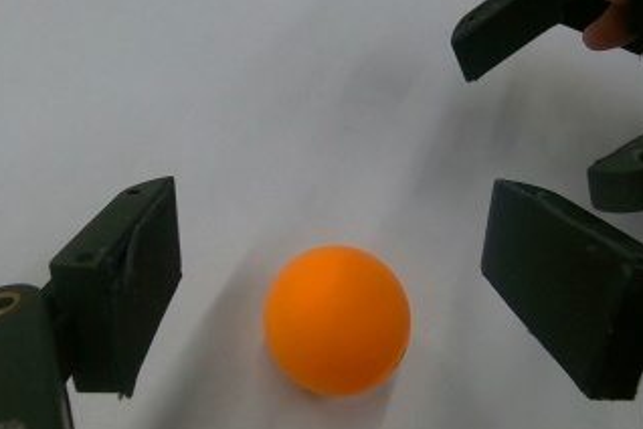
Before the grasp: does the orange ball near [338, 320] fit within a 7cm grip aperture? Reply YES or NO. YES.
